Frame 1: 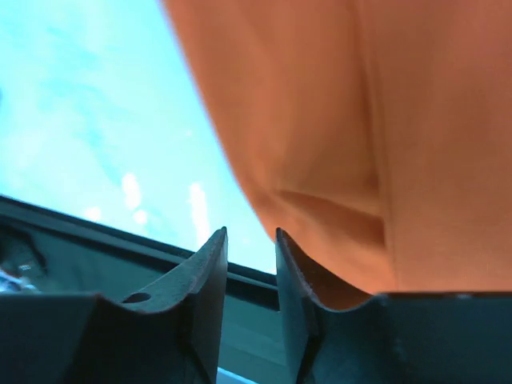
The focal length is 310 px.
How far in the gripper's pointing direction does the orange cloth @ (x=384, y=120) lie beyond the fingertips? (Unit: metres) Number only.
0.022
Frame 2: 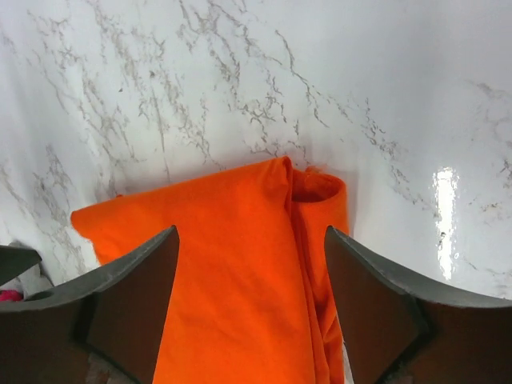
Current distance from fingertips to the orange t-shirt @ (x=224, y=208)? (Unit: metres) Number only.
0.066
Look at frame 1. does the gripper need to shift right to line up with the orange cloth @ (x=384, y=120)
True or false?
true
